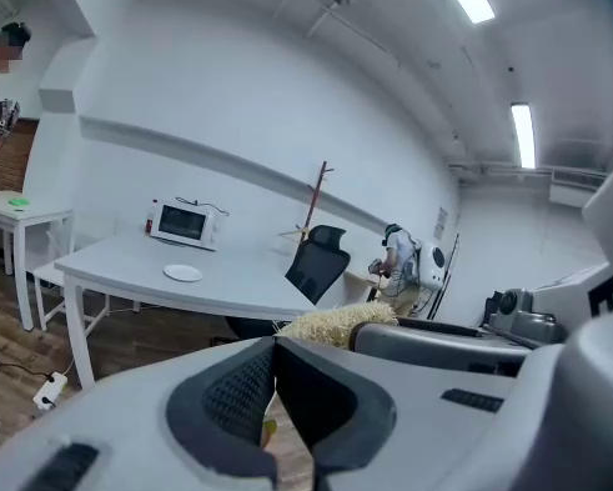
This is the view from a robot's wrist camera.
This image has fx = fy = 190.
Question: Of the plate at <182, 275> and the spot at pixel <320, 230>, which is a longer way from the camera?
Answer: Looks like the spot at pixel <320, 230>.

Question: Of the spot at pixel <205, 160> and the spot at pixel <443, 239>, which is a longer way from the camera?
Answer: Looks like the spot at pixel <443, 239>.

Question: Of the spot at pixel <257, 105> and the spot at pixel <159, 281>, which is a longer way from the camera?
Answer: Looks like the spot at pixel <257, 105>.

Question: Of the spot at pixel <171, 291> and the spot at pixel <126, 330>, which is a longer way from the camera?
Answer: Looks like the spot at pixel <126, 330>.

Question: Find the distance between the spot at pixel <159, 281> and the plate at <182, 275>.
Answer: Around 0.102 m, point to point.

Question: If you stretched a string from the spot at pixel <257, 105> straight to the spot at pixel <443, 239>, how long would it be?
Answer: Just about 3.658 m.

